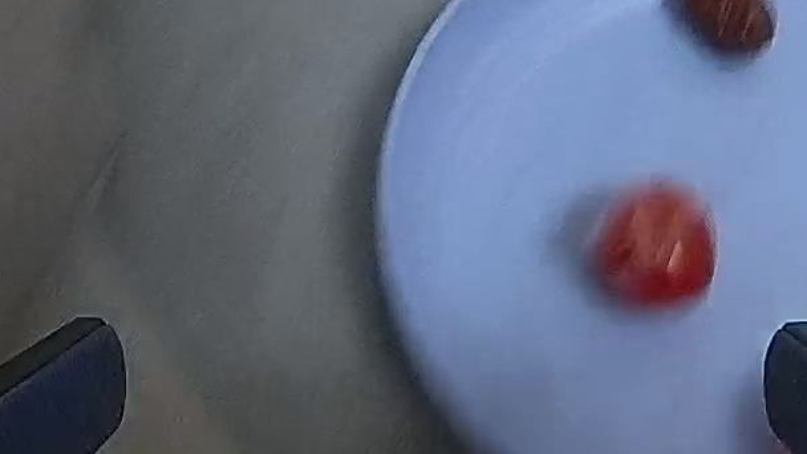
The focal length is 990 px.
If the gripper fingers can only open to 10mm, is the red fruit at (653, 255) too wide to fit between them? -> Yep.
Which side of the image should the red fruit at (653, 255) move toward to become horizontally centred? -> Left.
